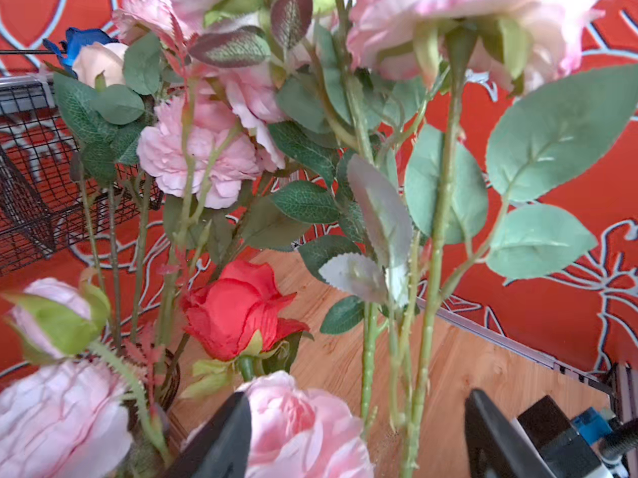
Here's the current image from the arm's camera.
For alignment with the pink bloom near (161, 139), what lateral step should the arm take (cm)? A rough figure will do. left by 12 centimeters
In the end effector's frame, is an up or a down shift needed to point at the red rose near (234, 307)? down
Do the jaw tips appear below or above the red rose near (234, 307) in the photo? below
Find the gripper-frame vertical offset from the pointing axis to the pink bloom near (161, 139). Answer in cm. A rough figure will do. up by 3 centimeters
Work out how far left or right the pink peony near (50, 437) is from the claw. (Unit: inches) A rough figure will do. left by 4 inches
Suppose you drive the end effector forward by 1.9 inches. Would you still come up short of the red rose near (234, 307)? yes
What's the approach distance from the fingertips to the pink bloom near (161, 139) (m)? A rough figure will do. 0.15 meters
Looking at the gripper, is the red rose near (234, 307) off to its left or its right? left
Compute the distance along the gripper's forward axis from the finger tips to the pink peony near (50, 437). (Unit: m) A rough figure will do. 0.02 meters
